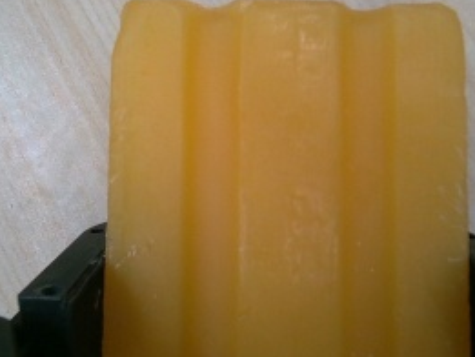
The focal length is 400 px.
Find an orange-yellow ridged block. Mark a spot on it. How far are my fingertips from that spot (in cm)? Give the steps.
Where the fingertips would meet: at (267, 235), depth ≈ 11.2 cm
Orange-yellow ridged block: at (286, 286), depth ≈ 6.7 cm
Ahead = object depth - fingertip depth = 6.7 - 11.2 = -4.5 cm
Right of the fingertips ≈ 0.0 cm
Down from the fingertips ≈ 0.6 cm
Total distance = √(ahead² + right² + down²) = √((-4.5)² + 0.0² + 0.6²) = 4.5 cm
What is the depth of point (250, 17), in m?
0.081
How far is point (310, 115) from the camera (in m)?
0.067
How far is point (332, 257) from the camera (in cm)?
6.7
